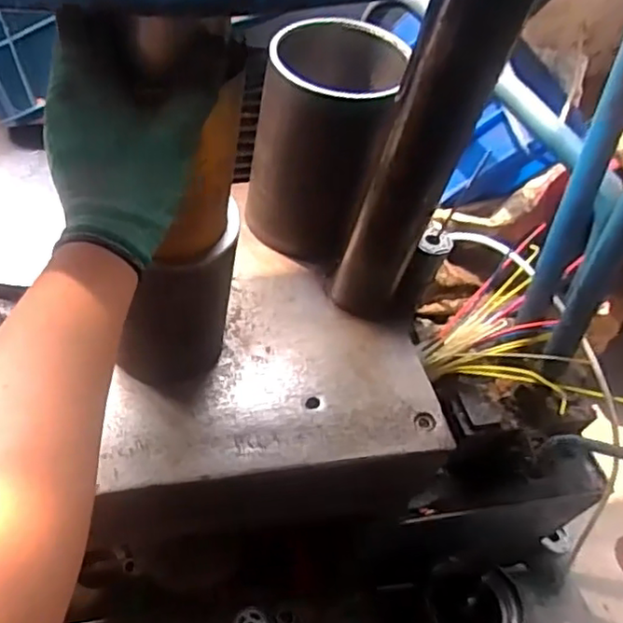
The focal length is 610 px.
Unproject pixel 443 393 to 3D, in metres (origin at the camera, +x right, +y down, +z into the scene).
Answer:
(0.144, 0.098, 0.739)

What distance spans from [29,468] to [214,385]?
1.067 ft

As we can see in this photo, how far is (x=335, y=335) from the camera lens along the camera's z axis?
2.038 ft

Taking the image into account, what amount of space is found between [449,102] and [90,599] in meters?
0.707

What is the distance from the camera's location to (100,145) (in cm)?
34.9

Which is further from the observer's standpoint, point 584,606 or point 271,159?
point 584,606

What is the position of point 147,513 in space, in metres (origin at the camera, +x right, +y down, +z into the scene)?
(-0.227, 0.281, 0.795)

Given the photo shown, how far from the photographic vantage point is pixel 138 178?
350 millimetres

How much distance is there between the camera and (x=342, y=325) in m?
0.636

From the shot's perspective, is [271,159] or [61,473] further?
[271,159]

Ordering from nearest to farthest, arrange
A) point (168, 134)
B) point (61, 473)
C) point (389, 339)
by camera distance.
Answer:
point (61, 473), point (168, 134), point (389, 339)

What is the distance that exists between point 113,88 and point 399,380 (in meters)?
0.379

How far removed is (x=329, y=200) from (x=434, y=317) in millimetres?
245

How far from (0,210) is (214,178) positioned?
1.129ft

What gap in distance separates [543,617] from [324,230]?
2.264ft

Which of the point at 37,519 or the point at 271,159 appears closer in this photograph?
the point at 37,519

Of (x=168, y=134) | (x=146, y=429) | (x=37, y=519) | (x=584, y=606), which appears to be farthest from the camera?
(x=584, y=606)

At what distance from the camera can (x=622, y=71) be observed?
23.12 inches

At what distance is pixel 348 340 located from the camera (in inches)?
24.34

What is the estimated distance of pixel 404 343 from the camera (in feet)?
2.114

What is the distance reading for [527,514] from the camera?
3.113 ft

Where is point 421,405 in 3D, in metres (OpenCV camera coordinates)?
(0.097, 0.091, 0.597)

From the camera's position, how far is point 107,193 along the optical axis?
0.355m
